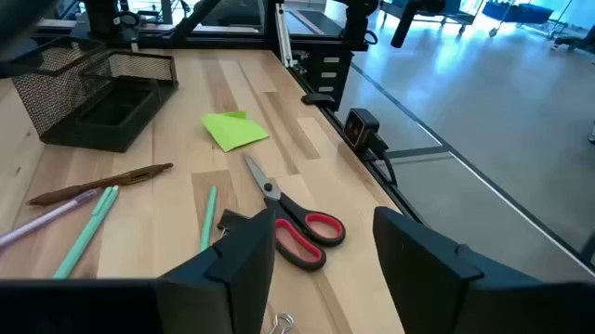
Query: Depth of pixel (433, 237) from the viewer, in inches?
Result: 3 inches.
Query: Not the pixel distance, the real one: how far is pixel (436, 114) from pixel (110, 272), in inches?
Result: 101 inches.
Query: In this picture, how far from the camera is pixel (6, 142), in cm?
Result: 37 centimeters.
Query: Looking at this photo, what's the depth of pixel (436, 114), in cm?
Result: 243 centimeters.
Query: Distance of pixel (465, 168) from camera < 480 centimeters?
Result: Yep.
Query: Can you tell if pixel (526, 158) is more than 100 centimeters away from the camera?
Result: Yep.
